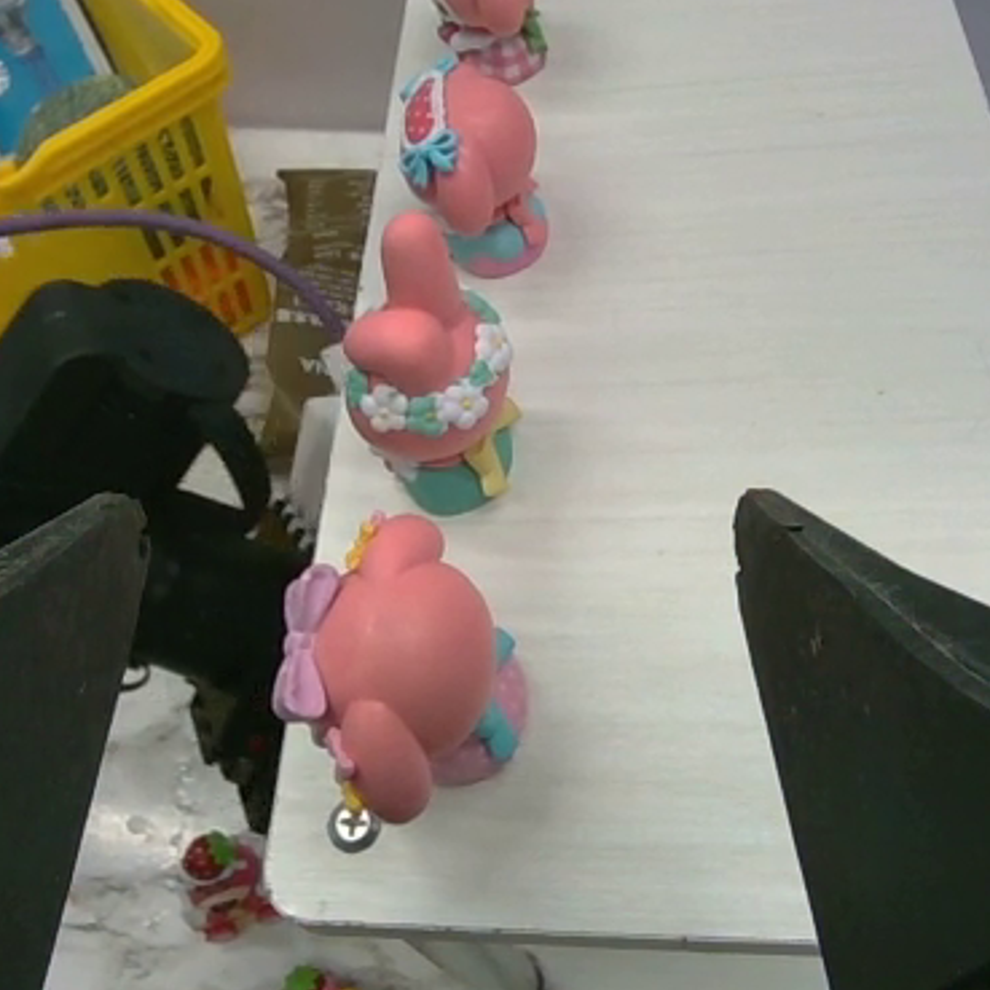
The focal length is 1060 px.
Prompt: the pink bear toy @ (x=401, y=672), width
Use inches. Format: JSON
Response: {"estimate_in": 1.6}

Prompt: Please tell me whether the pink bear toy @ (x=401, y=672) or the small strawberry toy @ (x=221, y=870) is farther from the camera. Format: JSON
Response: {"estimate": "small strawberry toy"}

